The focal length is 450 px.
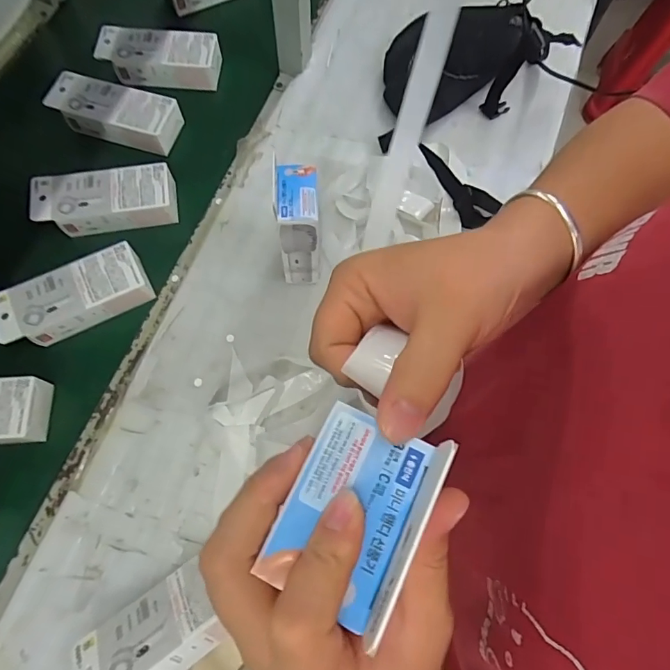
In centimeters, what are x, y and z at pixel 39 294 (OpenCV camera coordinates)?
(-35.6, -4.9, 54.6)

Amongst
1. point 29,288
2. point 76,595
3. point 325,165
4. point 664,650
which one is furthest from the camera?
point 325,165

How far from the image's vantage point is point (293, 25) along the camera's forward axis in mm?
644

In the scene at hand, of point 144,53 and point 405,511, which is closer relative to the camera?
point 405,511

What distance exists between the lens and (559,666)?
0.168 m

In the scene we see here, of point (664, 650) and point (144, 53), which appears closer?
point (664, 650)

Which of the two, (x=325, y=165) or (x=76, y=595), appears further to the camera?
(x=325, y=165)

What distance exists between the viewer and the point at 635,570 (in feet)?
0.519

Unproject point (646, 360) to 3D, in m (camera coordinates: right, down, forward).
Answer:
(0.124, 0.010, 0.180)

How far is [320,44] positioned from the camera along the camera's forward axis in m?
0.716

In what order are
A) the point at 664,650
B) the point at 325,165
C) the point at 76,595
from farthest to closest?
the point at 325,165 → the point at 76,595 → the point at 664,650

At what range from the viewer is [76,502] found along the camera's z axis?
19.80 inches

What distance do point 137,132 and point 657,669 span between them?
2.420ft

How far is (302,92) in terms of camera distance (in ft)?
2.234

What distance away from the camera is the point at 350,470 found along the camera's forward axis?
165mm

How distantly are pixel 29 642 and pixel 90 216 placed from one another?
487 mm

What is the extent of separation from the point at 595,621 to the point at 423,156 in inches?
23.27

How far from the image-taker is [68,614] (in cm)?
46.7

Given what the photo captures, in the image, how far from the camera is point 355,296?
199 millimetres

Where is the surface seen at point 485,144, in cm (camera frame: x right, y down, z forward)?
(22.5, -28.4, 67.7)

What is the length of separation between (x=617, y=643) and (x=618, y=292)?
0.132m

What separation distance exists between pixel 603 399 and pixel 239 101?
2.393 feet
